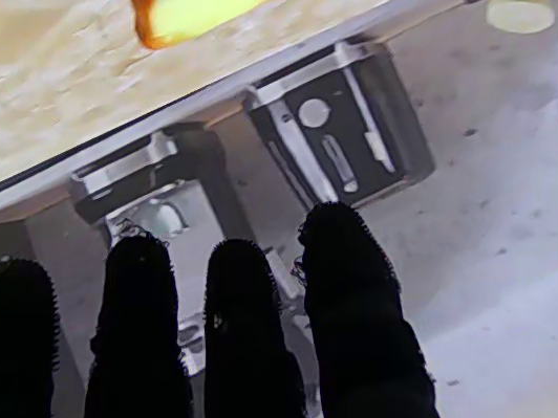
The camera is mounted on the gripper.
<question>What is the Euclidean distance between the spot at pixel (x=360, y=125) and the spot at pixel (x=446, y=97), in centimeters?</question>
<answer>It comes to 7 cm.</answer>
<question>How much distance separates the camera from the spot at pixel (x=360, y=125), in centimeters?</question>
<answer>41 cm from the camera.</answer>
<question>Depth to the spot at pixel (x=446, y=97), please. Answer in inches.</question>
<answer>Estimated at 16 in.</answer>
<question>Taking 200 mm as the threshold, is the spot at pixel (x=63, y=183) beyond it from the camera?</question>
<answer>yes</answer>
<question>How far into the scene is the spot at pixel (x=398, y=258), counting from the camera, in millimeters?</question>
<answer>Approximately 396 mm.</answer>
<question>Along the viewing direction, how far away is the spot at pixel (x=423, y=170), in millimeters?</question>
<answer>401 mm.</answer>
